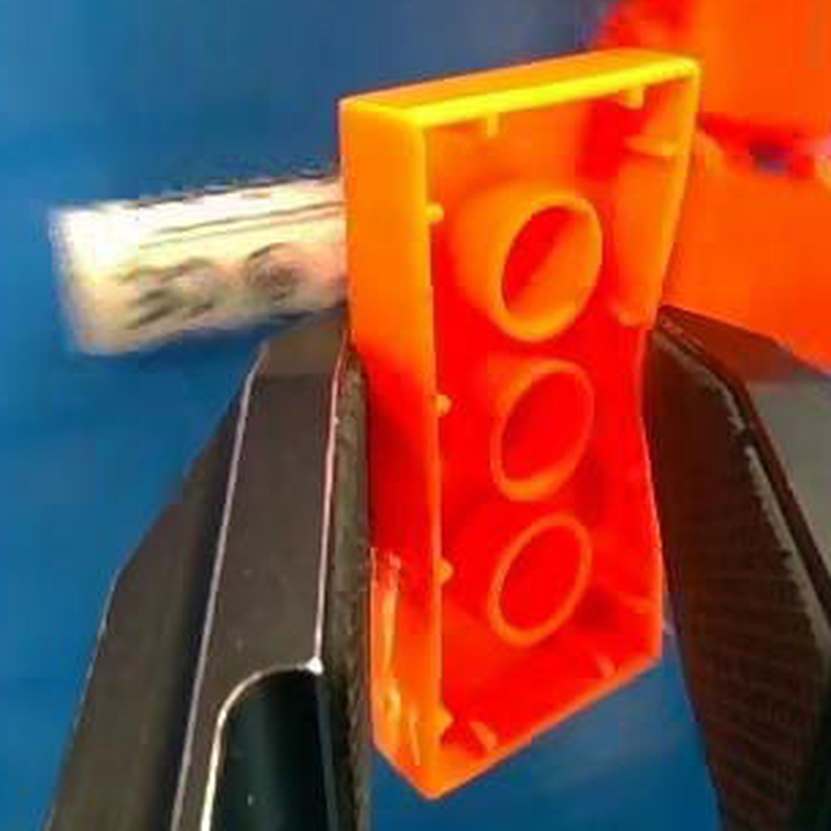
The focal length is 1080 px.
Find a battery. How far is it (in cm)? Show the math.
Location: (200, 273)
Endpoints: (193, 196), (211, 333)
Apparent size = √((211 - 193)² + (333 - 196)²) = 138 px
Actual size ≈ 1.6 cm
Distance from the camera = focal length · actual size / apparent size = 1080 · 1.6 / 138 = 12.5 cm
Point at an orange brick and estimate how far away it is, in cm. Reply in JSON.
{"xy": [519, 426], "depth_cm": 9.4}
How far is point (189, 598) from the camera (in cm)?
6.4
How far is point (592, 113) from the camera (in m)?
0.092
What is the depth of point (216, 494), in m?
0.071
